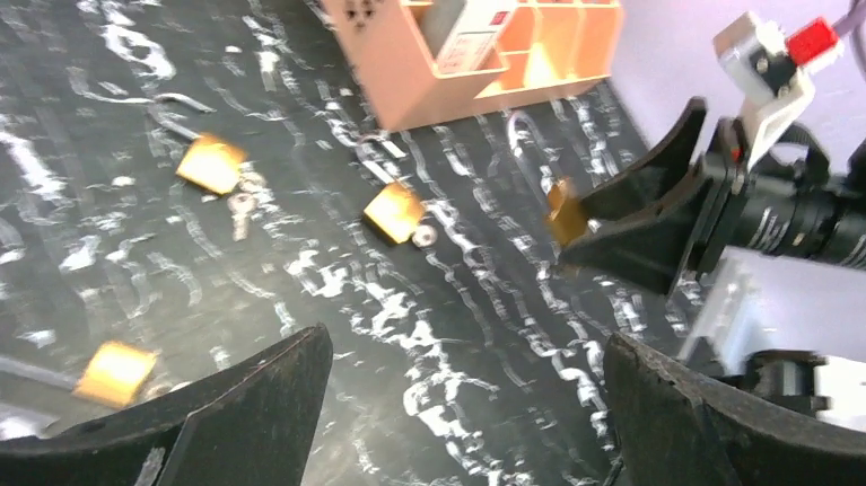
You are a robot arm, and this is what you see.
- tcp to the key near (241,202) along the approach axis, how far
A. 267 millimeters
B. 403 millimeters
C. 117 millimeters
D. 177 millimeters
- D. 177 millimeters
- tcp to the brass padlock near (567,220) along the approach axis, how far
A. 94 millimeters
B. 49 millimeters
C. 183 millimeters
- C. 183 millimeters
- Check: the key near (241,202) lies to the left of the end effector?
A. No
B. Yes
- B. Yes
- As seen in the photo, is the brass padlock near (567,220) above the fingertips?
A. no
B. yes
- B. yes
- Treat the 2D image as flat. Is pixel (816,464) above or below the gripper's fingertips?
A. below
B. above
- A. below
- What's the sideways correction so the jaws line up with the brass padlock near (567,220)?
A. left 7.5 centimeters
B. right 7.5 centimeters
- B. right 7.5 centimeters
